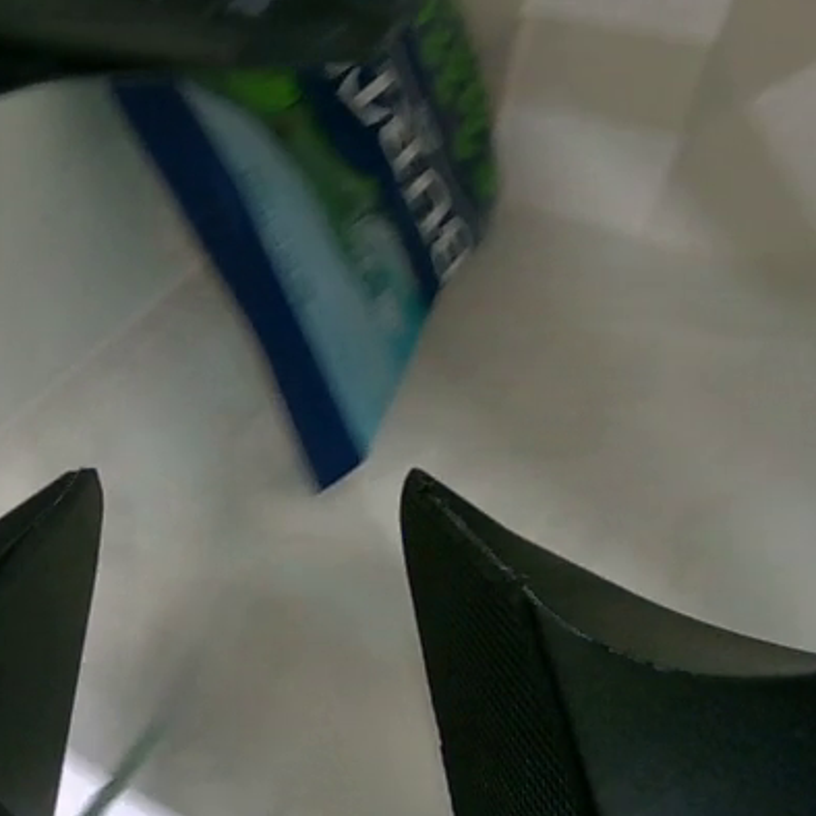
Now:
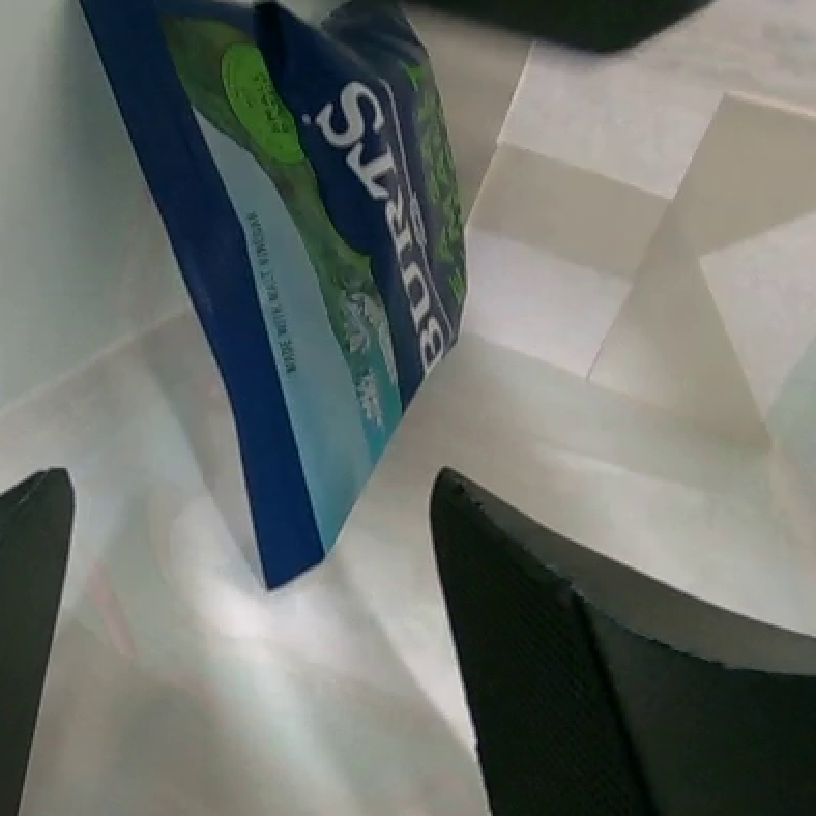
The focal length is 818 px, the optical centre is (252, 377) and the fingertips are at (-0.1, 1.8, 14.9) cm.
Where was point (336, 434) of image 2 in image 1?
[358, 350]
